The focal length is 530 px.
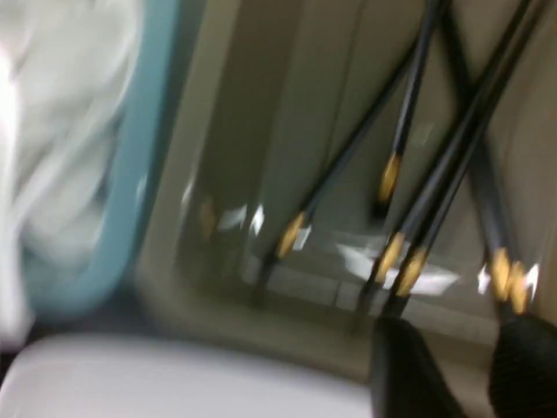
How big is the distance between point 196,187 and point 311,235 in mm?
95

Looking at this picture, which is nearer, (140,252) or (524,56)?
(140,252)

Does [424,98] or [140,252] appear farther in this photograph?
[424,98]

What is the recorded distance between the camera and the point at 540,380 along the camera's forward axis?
0.302 ft

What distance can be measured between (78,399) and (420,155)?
0.224 meters

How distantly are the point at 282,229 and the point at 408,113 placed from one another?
9.2 cm

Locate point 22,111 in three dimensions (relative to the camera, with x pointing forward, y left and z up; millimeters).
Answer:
(228, 112, 43)

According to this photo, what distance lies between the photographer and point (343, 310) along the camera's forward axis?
0.892 feet

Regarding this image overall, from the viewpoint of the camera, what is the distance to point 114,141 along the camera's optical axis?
0.780 feet

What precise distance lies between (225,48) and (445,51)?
13.9cm

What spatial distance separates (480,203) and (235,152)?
131mm

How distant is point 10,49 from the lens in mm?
229

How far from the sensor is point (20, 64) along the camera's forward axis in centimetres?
23.0

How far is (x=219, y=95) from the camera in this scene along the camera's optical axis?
206 millimetres

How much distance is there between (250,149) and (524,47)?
0.530ft

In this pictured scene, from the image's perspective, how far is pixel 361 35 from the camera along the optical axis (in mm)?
299

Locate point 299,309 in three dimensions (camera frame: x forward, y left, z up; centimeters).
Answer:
(27.6, -1.1, -5.3)

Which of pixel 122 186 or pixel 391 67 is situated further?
pixel 391 67

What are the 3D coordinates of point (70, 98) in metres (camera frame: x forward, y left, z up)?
(0.241, 0.095, 0.051)

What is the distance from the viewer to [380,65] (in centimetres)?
29.5

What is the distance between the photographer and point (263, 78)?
25.1 cm
